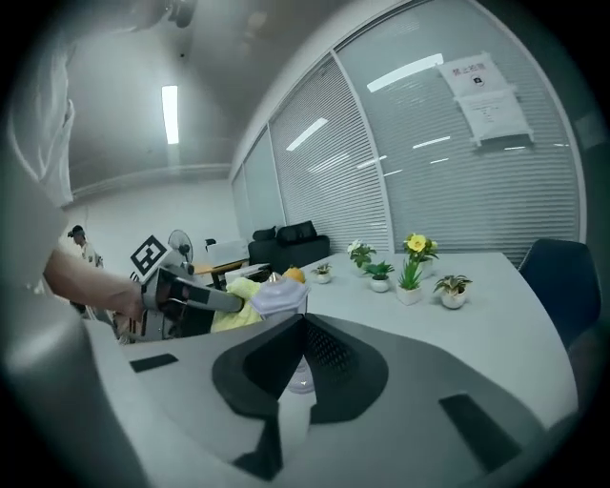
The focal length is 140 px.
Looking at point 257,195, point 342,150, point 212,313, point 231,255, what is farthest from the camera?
point 257,195

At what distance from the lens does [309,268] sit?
0.859 meters

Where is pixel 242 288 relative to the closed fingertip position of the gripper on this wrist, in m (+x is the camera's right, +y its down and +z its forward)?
(-0.083, 0.014, 0.091)

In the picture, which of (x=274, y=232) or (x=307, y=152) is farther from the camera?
(x=274, y=232)

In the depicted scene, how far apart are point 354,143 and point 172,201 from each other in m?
3.752

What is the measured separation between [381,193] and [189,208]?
12.270 ft

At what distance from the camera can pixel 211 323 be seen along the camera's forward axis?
0.194 meters

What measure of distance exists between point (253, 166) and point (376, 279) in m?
2.371

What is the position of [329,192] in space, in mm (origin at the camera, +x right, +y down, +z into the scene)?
(202, -404, 1087)

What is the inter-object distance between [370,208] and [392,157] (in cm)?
33.4

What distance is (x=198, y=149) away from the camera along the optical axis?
7.427ft

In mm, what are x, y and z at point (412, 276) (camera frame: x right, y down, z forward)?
(269, 84, 302)

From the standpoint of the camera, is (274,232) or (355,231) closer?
(355,231)

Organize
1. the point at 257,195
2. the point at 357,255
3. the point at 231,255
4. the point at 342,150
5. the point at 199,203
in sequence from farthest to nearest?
the point at 199,203
the point at 257,195
the point at 231,255
the point at 342,150
the point at 357,255

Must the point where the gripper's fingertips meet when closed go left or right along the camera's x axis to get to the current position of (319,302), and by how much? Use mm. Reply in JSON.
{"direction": "right", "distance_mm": 60}

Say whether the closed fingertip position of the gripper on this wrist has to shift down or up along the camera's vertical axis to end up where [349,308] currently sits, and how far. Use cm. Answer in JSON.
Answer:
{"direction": "down", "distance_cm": 13.4}

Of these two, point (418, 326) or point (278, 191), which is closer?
point (418, 326)

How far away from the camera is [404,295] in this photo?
317 millimetres

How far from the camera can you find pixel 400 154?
0.633m

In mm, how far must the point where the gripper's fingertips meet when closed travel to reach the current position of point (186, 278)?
205

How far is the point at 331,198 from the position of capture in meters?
1.088

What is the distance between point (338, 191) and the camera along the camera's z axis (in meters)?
1.016

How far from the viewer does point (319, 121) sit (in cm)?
96.6

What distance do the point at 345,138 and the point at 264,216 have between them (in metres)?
1.525

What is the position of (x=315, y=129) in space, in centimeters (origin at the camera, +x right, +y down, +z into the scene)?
(10.4, -95.9, 101.9)

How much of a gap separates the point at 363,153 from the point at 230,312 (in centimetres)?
103.4

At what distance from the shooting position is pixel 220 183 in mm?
3197
